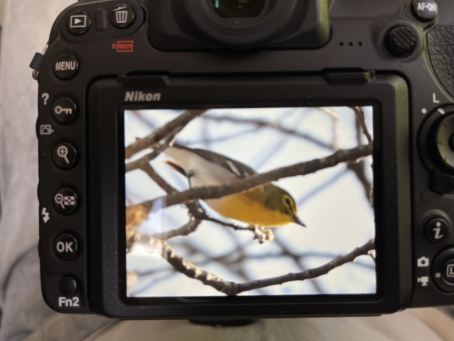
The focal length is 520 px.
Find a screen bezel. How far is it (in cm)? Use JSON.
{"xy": [238, 99], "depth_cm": 13.3}
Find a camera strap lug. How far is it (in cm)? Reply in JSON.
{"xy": [38, 62], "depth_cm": 14.0}
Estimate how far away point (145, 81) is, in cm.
13.5
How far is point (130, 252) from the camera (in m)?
0.135
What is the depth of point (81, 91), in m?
0.136
